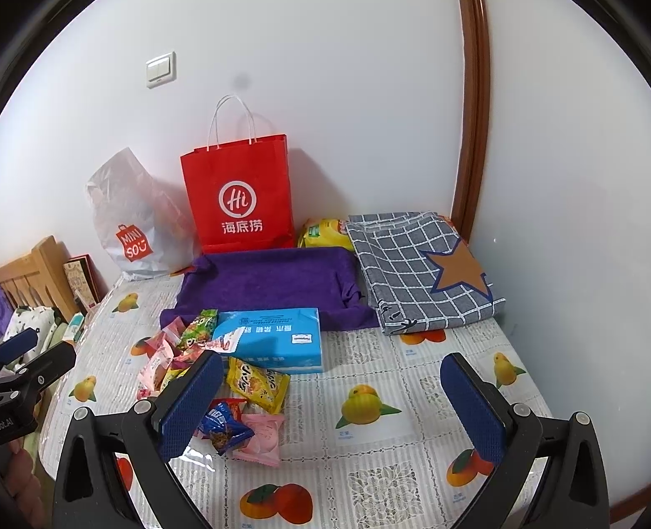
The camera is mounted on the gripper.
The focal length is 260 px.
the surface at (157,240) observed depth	488 mm.
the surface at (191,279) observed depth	479 mm.
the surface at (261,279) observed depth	528 mm.
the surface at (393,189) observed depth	650 mm.
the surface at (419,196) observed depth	663 mm.
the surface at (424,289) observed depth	460 mm.
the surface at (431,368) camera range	339 mm.
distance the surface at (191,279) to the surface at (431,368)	477 mm.
